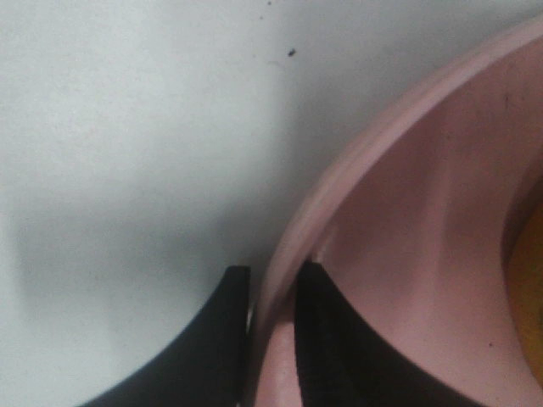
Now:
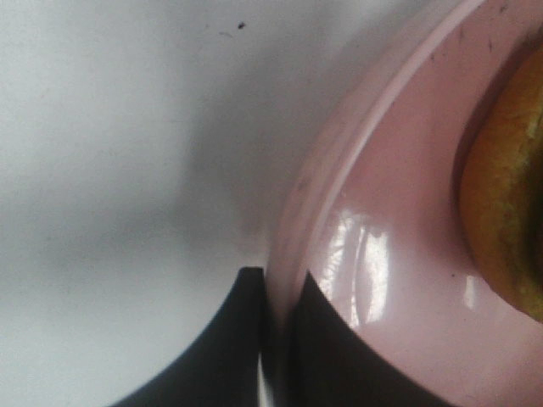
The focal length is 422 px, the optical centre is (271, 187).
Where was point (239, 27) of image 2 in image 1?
[289, 55]
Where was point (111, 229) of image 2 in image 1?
[150, 275]
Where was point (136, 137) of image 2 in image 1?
[174, 179]
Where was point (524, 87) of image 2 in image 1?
out of view
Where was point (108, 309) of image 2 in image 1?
[148, 357]
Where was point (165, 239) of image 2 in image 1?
[207, 287]
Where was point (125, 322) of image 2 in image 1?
hidden
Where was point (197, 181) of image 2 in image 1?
[241, 226]
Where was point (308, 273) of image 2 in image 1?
moved
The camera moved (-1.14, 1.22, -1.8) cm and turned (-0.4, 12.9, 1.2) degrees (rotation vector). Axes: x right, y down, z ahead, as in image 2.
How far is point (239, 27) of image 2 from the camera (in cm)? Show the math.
In image 1: (289, 55)
Lens distortion: small
With the camera's turn undone = (289, 55) rotated by (0.4, -12.9, -1.2) degrees = (190, 50)
Disparity in x = 190 - 239 = -49 px
Pixels from centre = 190 - 271 = -81 px
Depth = (focal length × move right - pixels from centre × move ahead) / disparity = (422 × (-1.14) - (-81) × (-1.8)) / (-49) = (-481.08 - 145.8) / (-49) = -626.88 / (-49) = 12.8 cm
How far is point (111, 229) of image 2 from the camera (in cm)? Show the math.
In image 1: (150, 275)
Lens distortion: small
With the camera's turn undone = (150, 275) rotated by (0.4, -12.9, -1.2) degrees = (40, 284)
Disparity in x = 40 - 111 = -71 px
Pixels from centre = 40 - 271 = -231 px
Depth = (focal length × move right - pixels from centre × move ahead) / disparity = (422 × (-1.14) - (-231) × (-1.8)) / (-71) = (-481.08 - 415.8) / (-71) = -896.88 / (-71) = 12.6 cm
